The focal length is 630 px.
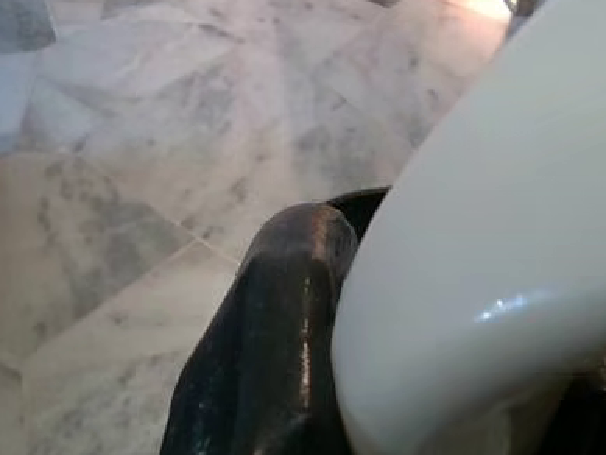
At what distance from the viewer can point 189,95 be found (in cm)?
127.9

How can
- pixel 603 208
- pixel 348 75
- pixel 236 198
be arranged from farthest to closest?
1. pixel 348 75
2. pixel 236 198
3. pixel 603 208

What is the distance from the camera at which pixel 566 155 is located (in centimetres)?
6.3

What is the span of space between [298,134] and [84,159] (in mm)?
390

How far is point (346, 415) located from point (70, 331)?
36.71 inches

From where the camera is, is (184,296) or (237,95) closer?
(184,296)

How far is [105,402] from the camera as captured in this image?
85.5 cm

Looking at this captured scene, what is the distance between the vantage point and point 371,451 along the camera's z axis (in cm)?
6.7

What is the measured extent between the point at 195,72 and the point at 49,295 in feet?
1.90

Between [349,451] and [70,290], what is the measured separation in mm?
975

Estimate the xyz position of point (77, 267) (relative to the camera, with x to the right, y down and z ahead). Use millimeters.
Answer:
(-350, 62, 1001)

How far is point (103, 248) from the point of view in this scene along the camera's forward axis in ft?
3.36

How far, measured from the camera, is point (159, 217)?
1064mm

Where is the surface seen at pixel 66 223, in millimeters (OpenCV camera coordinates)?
(-389, -7, 1063)

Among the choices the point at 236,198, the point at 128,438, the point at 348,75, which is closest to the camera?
the point at 128,438

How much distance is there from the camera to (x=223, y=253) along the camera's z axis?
100.7cm

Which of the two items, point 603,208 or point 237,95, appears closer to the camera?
point 603,208

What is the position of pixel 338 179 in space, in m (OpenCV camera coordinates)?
(0.064, -0.084, 1.107)

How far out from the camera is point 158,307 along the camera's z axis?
0.95 m

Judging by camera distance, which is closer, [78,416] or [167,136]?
[78,416]

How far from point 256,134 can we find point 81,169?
0.32 m

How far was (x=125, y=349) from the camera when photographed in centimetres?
90.3

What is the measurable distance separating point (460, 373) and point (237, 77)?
1301mm
